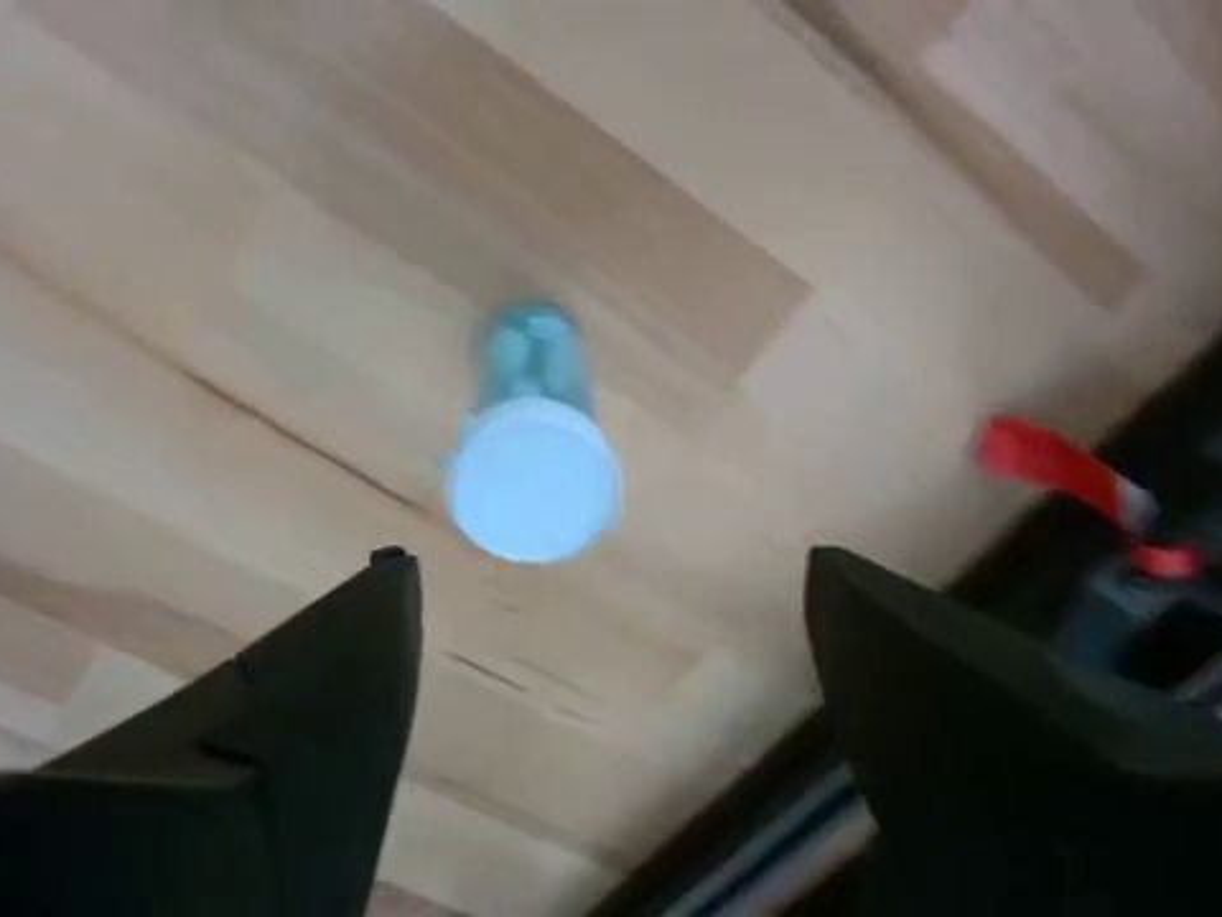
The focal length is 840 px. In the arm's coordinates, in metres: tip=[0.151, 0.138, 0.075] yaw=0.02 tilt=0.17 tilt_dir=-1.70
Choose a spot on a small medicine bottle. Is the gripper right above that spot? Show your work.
Small medicine bottle: at (538, 477)
Where the gripper would land: (616, 338)
Error right in the picture ≈ -0.015 m
Error up in the picture ≈ 0.003 m
Picture right, in the arm's axes = (cos(yaw), sin(yaw)) = (cos(0.02), sin(0.02)) = (1.000, 0.020)
Picture up, in the arm's axes = (-sin(yaw), cos(yaw)) = (-0.020, 1.000)
Move = error right · picture right + error up · picture up = -0.015 · (1.000, 0.020) + 0.003 · (-0.020, 1.000) = (-0.015, 0.003) m
New position = tip + move = (0.151, 0.138) + (-0.015, 0.003) = (0.136, 0.141) m
Distance to move = √((-0.015)² + 0.003²) = 0.015 m
Lined up (within 0.02 m)? 0.015 < 0.02, so yes
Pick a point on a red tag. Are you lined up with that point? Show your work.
Red tag: at (1057, 472)
Where the gripper would land: (616, 338)
Error right in the picture ≈ 0.101 m
Error up in the picture ≈ -0.028 m
Picture right, in the arm's axes = (cos(yaw), sin(yaw)) = (cos(0.02), sin(0.02)) = (1.000, 0.020)
Picture up, in the arm's axes = (-sin(yaw), cos(yaw)) = (-0.020, 1.000)
Move = error right · picture right + error up · picture up = 0.101 · (1.000, 0.020) + (-0.028) · (-0.020, 1.000) = (0.102, -0.026) m
New position = tip + move = (0.151, 0.138) + (0.102, -0.026) = (0.253, 0.112) m
Distance to move = √(0.102² + (-0.026)²) = 0.105 m
Lined up (within 0.02 m)? 0.105 ≥ 0.02, so no
